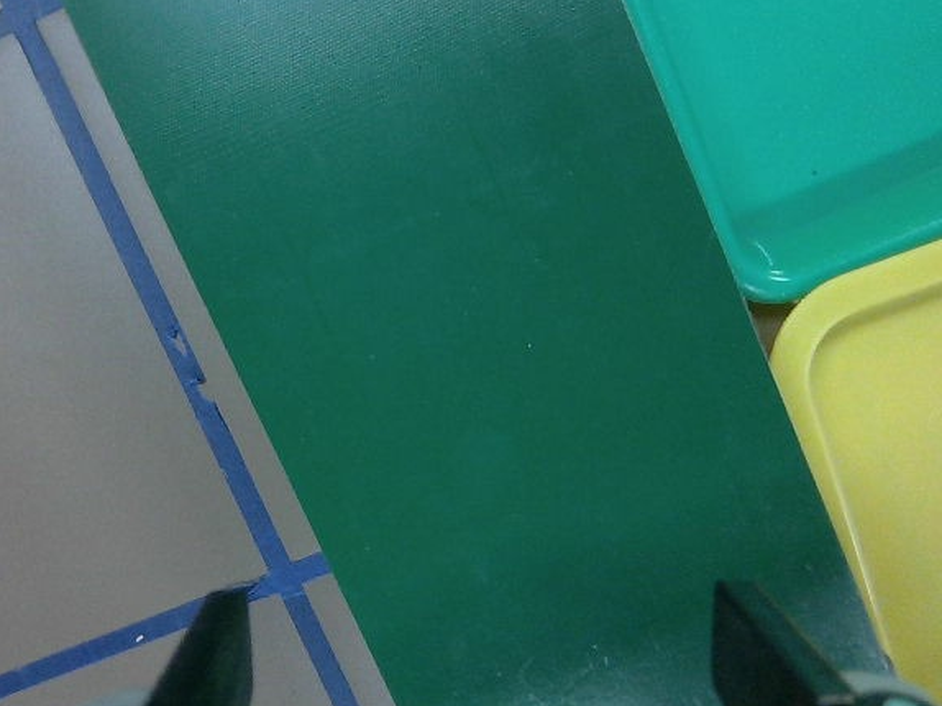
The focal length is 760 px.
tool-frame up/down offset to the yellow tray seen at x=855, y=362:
3.0 cm up
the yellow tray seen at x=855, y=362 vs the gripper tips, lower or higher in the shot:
higher
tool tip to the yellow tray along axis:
13.9 cm
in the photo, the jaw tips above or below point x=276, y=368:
below
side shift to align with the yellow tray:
15.6 cm right
